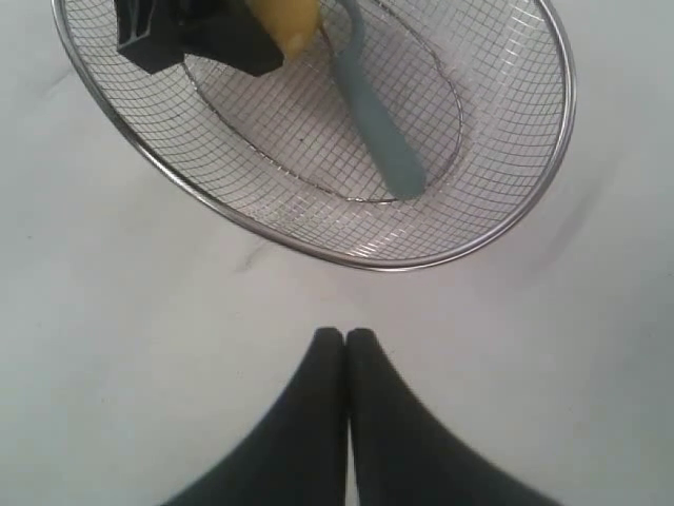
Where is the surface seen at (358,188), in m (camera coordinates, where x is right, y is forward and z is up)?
(0.015, 0.336, 0.029)

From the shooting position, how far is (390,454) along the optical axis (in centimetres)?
7.0

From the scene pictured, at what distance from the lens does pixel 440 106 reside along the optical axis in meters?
0.337

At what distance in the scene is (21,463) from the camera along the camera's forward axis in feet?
1.077

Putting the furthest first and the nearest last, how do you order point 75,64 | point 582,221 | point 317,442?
1. point 582,221
2. point 75,64
3. point 317,442

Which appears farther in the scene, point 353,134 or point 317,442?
point 353,134

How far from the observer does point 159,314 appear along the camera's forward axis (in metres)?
0.335

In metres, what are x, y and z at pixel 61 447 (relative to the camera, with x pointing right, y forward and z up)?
(-0.171, 0.328, -0.134)

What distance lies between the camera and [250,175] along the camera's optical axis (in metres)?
0.343

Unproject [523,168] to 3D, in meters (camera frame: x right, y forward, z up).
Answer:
(0.116, 0.322, 0.040)

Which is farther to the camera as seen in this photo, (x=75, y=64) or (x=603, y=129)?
(x=603, y=129)

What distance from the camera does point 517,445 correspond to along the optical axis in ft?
1.009

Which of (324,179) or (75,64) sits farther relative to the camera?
(324,179)

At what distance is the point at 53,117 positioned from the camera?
1.183ft

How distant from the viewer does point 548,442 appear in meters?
0.307

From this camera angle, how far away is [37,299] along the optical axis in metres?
0.343

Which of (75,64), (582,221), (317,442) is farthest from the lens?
(582,221)

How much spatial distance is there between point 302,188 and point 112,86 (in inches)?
5.45

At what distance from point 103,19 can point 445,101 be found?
9.23 inches

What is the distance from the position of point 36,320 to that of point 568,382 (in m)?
0.335

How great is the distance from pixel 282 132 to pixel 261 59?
0.266 feet

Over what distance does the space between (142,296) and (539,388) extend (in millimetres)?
253

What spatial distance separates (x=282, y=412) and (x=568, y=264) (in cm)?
28.1
